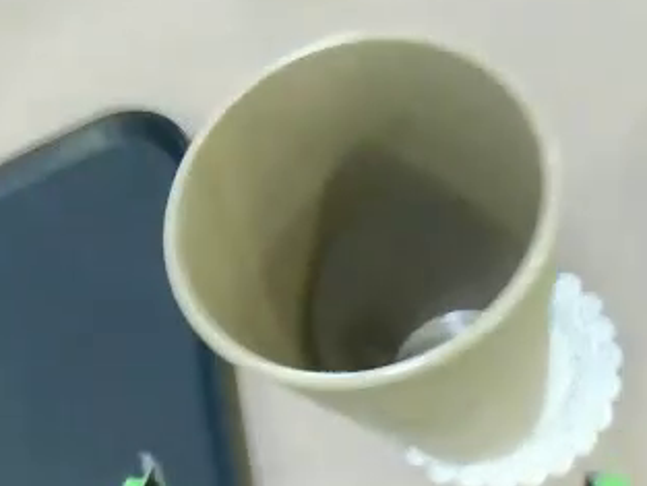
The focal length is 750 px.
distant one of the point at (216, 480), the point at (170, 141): The point at (170, 141)
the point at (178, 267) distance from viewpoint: 16.1cm
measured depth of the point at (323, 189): 21.2cm
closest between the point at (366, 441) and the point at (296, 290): The point at (296, 290)
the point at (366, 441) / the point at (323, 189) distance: 12.2cm
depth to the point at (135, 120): 40.6cm
